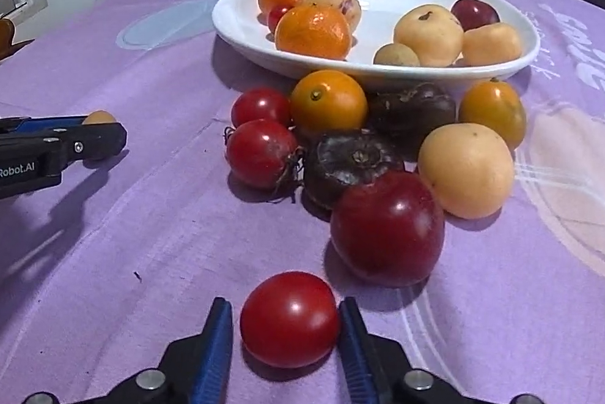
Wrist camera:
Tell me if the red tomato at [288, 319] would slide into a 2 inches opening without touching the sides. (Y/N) Y.
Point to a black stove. I can't tell, because I don't see any black stove.
